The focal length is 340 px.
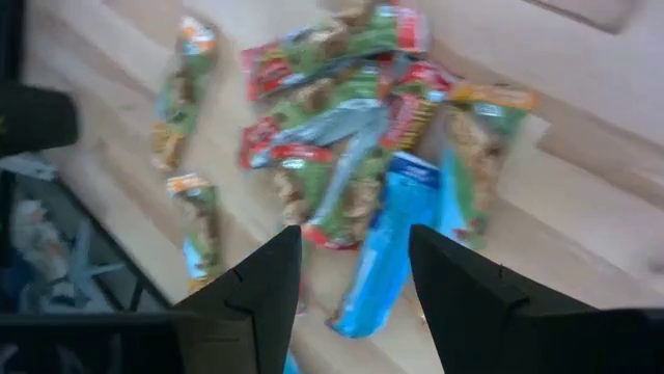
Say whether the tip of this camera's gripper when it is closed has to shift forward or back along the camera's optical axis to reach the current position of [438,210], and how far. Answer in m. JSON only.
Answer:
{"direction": "forward", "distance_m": 0.072}

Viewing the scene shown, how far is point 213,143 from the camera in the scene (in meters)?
0.287

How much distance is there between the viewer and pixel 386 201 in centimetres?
19.7

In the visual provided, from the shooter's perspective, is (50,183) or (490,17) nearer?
(490,17)

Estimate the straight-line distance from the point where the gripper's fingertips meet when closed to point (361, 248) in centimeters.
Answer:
12.0

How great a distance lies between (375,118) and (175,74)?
0.170 m

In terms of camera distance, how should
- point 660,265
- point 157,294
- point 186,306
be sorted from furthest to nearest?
point 157,294
point 660,265
point 186,306

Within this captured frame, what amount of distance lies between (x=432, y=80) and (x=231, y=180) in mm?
180

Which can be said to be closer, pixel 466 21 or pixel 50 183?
pixel 466 21

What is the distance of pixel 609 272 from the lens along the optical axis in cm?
16.2

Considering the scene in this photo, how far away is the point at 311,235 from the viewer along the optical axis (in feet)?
0.744

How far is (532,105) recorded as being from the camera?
0.550 feet

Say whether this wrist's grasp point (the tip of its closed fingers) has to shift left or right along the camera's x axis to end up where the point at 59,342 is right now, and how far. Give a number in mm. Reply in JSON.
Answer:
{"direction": "left", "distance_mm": 37}

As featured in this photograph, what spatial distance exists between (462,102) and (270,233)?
0.565 ft

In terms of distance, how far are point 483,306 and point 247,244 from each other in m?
0.241

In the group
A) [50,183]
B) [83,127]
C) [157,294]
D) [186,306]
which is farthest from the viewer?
[50,183]

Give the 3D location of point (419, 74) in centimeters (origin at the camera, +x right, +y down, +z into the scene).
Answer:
(4.7, -5.7, 17.5)

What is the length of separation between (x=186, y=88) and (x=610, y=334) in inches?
11.41

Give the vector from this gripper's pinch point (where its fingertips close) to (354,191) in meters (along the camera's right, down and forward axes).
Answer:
(0.004, -0.014, 0.094)

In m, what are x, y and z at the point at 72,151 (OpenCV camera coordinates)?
(-0.322, -0.041, 0.418)

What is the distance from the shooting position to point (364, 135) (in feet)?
0.671

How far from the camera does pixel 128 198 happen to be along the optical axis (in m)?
0.368

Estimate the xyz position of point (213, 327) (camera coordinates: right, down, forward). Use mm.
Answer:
(-14, 18, 41)

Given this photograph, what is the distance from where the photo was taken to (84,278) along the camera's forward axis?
6.542 ft

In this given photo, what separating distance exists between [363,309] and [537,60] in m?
0.166

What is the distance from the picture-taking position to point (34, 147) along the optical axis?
36.8cm

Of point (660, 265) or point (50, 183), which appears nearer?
point (660, 265)
